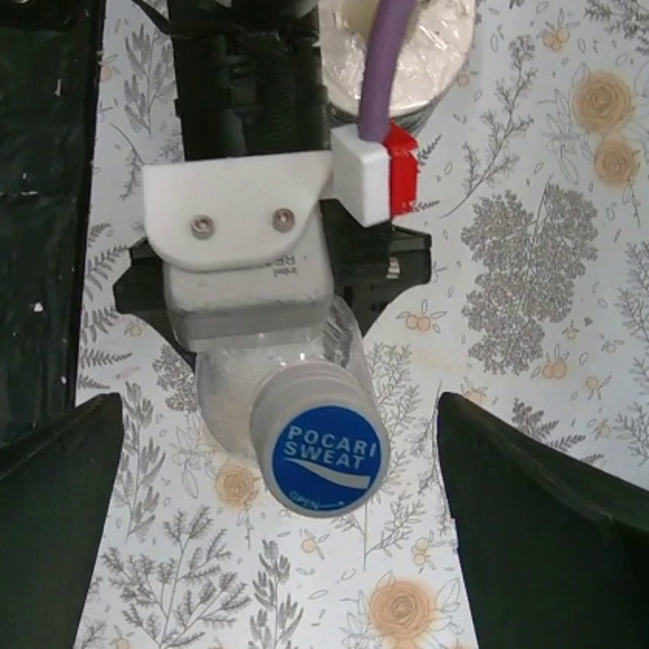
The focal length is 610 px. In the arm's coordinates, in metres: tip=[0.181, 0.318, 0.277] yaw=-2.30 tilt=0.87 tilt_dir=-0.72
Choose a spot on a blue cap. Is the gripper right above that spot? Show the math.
Blue cap: at (319, 457)
Where the gripper would land: (278, 408)
Gap right in the picture ≈ 0.010 m
Gap up in the picture ≈ -0.008 m
Picture right, in the arm's axes = (cos(yaw), sin(yaw)) = (cos(-2.30), sin(-2.30)) = (-0.666, -0.746)
Picture up, in the arm's axes = (-sin(yaw), cos(yaw)) = (0.746, -0.666)
Move = gap right × picture right + gap up × picture up = 0.010 × (-0.666, -0.746) + (-0.008) × (0.746, -0.666) = (-0.013, -0.002) m
Goal = tip + move = (0.181, 0.318) + (-0.013, -0.002) = (0.168, 0.316) m
Distance to move = √((-0.013)² + (-0.002)²) = 0.013 m
Lined up (within 0.02 m)? 0.013 < 0.02, so yes
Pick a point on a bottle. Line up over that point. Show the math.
Bottle: at (237, 384)
Where the gripper would land: (278, 408)
Gap right in the picture ≈ -0.011 m
Gap up in the picture ≈ 0.005 m
Picture right, in the arm's axes = (cos(yaw), sin(yaw)) = (cos(-2.30), sin(-2.30)) = (-0.666, -0.746)
Picture up, in the arm's axes = (-sin(yaw), cos(yaw)) = (0.746, -0.666)
Move = gap right × picture right + gap up × picture up = -0.011 × (-0.666, -0.746) + 0.005 × (0.746, -0.666) = (0.011, 0.005) m
Goal = tip + move = (0.181, 0.318) + (0.011, 0.005) = (0.192, 0.323) m
Distance to move = √(0.011² + 0.005²) = 0.012 m
Lined up before the move (within 0.02 m)? 0.012 < 0.02, so yes
